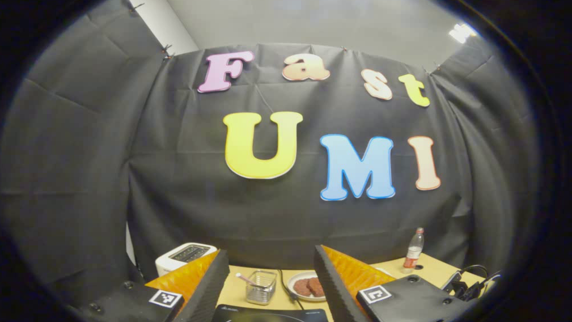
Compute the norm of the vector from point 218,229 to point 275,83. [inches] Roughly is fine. 34 in
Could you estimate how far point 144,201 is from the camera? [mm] 652 mm
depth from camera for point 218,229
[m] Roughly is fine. 0.69 m
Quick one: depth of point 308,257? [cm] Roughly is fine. 69 cm
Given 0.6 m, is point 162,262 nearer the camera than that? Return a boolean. true
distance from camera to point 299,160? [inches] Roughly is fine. 30 in
